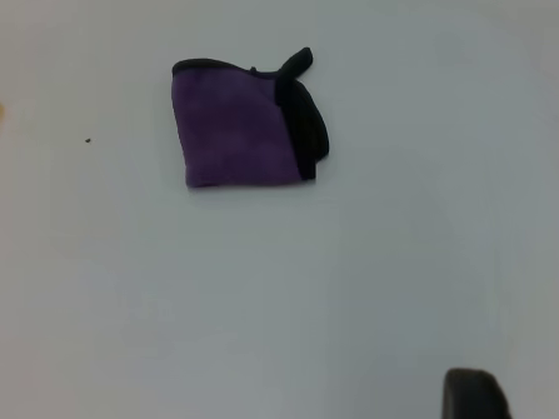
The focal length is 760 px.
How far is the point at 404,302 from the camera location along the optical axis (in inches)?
19.97

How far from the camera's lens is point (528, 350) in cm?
48.6

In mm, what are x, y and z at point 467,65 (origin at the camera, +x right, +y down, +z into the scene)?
(152, -117, 614)

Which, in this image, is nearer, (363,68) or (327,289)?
(327,289)

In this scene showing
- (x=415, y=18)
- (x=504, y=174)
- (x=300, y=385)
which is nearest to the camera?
(x=300, y=385)

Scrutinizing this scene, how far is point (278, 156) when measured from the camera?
0.561 metres

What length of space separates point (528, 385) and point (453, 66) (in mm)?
267

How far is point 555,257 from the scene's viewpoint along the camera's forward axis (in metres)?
0.520

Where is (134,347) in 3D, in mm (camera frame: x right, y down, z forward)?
(-94, 89, 499)

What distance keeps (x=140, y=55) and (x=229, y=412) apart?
30.9 cm

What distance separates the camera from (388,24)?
641 mm

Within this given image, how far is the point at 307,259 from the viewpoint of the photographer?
1.731 ft

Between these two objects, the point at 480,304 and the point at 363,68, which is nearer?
the point at 480,304

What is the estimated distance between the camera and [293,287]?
0.517 metres

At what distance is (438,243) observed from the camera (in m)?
0.530

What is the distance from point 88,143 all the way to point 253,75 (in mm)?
137

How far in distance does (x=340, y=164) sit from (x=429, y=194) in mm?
70

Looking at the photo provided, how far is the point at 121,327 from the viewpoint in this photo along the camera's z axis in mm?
507

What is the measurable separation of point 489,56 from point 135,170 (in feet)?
0.978

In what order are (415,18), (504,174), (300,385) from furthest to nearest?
1. (415,18)
2. (504,174)
3. (300,385)

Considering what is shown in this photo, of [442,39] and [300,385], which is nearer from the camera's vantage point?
[300,385]

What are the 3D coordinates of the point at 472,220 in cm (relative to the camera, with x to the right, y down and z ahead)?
(13.7, 0.8, 53.8)

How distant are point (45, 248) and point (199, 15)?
0.795 feet
